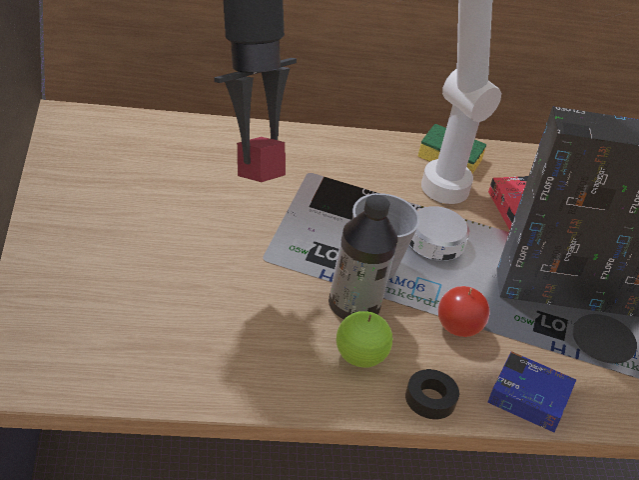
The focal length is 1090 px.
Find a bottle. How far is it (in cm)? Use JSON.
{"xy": [363, 260], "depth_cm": 133.5}
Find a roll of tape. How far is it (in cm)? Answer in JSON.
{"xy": [427, 403], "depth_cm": 129.6}
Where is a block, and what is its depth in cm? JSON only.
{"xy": [263, 159], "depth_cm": 130.3}
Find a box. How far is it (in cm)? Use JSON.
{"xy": [532, 391], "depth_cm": 132.4}
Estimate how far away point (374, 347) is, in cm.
131.0
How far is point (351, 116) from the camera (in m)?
1.939
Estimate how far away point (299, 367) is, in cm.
133.5
